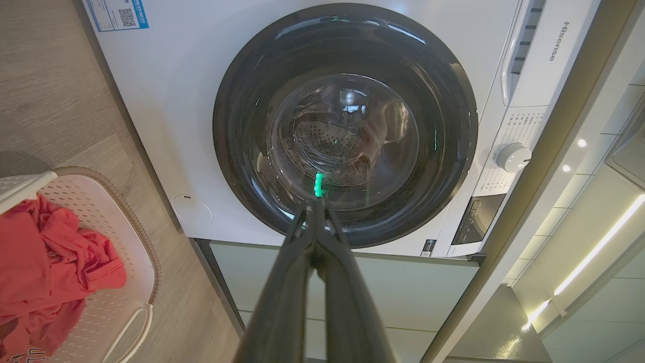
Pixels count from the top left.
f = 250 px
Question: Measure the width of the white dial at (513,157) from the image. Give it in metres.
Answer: 0.051 m, roughly.

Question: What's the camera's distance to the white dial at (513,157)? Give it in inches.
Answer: It's roughly 16.9 in from the lens.

